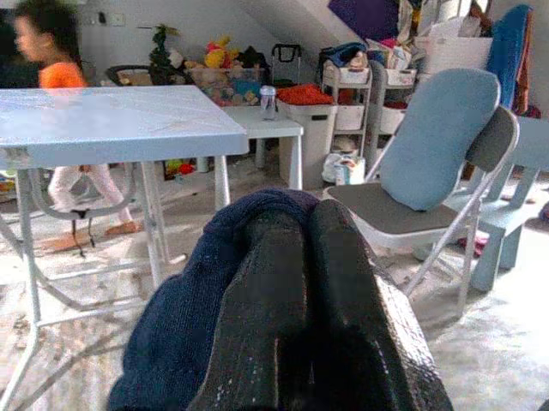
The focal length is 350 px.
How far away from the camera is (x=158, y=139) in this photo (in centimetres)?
60.9

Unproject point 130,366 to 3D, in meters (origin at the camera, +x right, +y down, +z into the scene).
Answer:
(-0.039, 0.046, 0.095)

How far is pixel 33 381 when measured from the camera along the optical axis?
96.2 centimetres

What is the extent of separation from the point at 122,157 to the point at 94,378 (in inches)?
28.50

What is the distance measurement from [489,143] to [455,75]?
24.8 cm

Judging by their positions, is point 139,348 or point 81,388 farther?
point 81,388

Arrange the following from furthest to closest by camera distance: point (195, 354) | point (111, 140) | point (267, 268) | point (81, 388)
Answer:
point (81, 388) > point (111, 140) > point (195, 354) > point (267, 268)

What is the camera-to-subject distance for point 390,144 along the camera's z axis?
120.2 cm

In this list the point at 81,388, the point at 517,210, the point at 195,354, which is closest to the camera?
the point at 195,354

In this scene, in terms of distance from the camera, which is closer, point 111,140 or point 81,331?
point 111,140

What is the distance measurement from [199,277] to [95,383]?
3.609 feet

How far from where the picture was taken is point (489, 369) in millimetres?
1023

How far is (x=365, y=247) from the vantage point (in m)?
0.075

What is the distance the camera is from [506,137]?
3.047ft

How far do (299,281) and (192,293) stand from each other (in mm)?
42

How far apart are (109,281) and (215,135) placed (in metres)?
0.979

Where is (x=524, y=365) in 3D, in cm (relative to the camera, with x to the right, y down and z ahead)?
(74.8, 49.5, 104.1)

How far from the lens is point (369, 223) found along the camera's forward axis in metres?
0.971

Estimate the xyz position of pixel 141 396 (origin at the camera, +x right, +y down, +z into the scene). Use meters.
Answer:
(-0.033, 0.050, 0.087)

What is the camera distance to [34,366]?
1.006 meters

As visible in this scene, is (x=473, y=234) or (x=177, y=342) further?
(x=473, y=234)

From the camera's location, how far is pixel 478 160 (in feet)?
3.201

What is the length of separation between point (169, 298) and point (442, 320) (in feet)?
4.288
